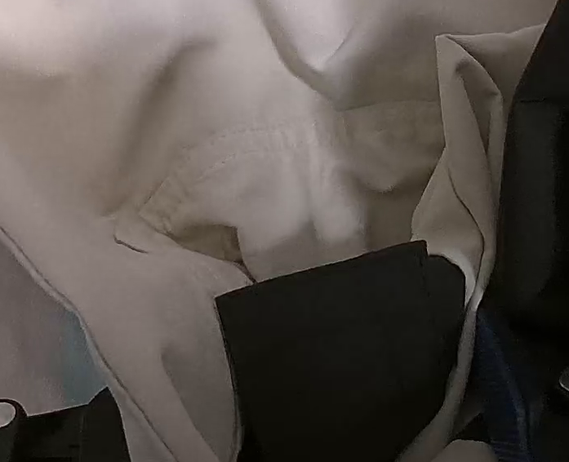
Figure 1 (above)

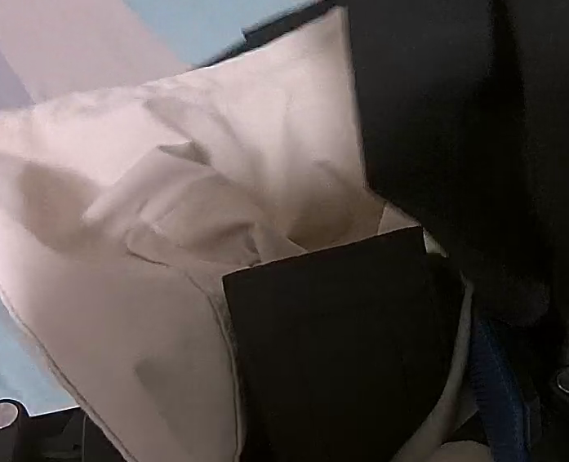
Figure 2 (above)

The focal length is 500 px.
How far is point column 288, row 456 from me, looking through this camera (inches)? approx. 3.7 in
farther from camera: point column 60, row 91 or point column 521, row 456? point column 60, row 91
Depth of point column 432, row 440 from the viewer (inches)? approx. 3.7 in
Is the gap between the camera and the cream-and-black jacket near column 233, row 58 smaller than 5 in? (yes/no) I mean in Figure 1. no
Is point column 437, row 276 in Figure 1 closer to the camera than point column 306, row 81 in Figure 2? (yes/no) yes
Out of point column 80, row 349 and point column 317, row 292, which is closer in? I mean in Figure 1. point column 317, row 292
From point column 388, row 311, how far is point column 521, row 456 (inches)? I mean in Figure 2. approx. 1.6 in
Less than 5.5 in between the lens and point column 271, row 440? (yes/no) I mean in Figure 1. yes
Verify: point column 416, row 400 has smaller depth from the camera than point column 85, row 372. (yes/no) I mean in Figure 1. yes
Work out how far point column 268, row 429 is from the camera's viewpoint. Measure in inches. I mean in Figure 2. approx. 3.8 in
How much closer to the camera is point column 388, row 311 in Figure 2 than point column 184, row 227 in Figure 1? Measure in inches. 2.5 in
